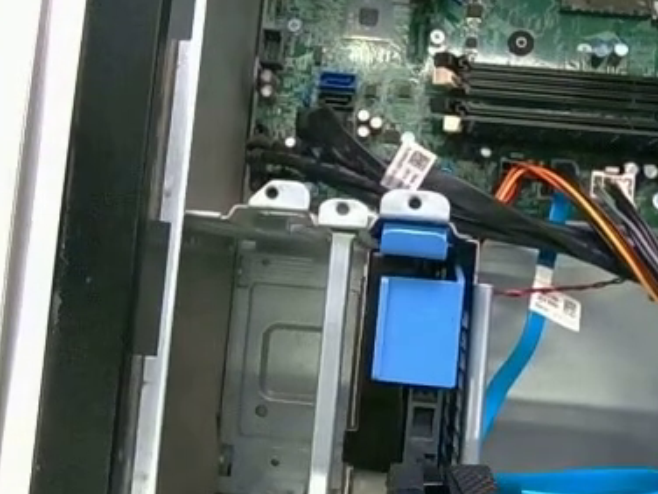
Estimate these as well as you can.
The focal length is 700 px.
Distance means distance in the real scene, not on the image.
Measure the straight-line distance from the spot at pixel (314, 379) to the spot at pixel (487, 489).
19.1 centimetres
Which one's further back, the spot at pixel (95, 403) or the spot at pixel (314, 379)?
The spot at pixel (314, 379)
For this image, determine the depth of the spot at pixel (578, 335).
32.0 centimetres
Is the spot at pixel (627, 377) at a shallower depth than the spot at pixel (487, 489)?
No
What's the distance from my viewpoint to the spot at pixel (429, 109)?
30.0 centimetres
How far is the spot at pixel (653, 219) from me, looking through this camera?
30.0 centimetres
